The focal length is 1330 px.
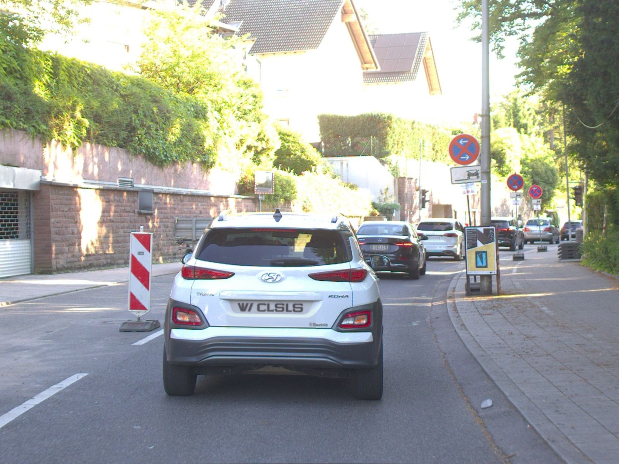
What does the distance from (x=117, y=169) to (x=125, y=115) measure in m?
1.75

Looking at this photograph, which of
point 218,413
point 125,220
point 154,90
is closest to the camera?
point 218,413

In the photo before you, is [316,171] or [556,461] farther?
[316,171]

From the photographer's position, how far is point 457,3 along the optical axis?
44.7 m

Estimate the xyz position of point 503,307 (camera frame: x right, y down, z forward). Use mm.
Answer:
(3156, 1213, 21575)

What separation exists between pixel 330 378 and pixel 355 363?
241 mm

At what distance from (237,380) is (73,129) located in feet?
86.6

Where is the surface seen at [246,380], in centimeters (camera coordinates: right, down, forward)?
(-50, 118, 1055)

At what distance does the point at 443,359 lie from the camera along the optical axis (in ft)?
48.5

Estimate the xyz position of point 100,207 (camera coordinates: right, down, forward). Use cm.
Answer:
(-572, -68, 3619)

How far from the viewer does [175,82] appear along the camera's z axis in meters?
52.1

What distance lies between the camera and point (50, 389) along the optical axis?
11794 millimetres

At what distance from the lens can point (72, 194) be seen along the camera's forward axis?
1341 inches

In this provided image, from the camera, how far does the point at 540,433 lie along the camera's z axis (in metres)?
9.29

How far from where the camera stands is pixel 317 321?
33.2 ft

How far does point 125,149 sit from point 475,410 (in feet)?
101

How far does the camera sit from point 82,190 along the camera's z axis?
3486 cm

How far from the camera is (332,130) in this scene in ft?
258

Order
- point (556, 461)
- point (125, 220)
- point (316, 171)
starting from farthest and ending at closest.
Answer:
point (316, 171) > point (125, 220) > point (556, 461)

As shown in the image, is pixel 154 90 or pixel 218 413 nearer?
pixel 218 413

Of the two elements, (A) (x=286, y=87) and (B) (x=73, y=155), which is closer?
(B) (x=73, y=155)

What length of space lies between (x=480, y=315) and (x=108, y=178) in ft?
68.1

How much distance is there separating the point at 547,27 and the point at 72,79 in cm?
1793
